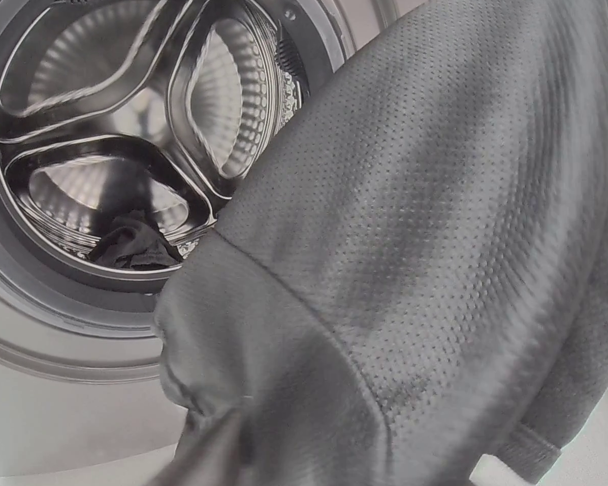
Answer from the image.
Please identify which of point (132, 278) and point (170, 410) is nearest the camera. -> Weighing point (132, 278) against point (170, 410) for camera distance, the nearer is point (132, 278).
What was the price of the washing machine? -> The photo cannot show that.
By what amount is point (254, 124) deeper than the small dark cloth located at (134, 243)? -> Relative to the small dark cloth located at (134, 243), point (254, 124) is further back by 23.1 centimetres.
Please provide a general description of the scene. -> The photo looks into the open drum of a front-loading washing machine, with a dark piece of fabric lying at the bottom. In the foreground, a large grey garment with a dotted mesh texture hangs in front of the machine and covers much of the view.
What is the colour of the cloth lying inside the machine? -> Black.
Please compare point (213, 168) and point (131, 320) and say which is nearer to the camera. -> Of point (213, 168) and point (131, 320), nearest the camera position is point (131, 320).
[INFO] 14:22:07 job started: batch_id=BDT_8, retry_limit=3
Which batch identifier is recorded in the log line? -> BDT_8
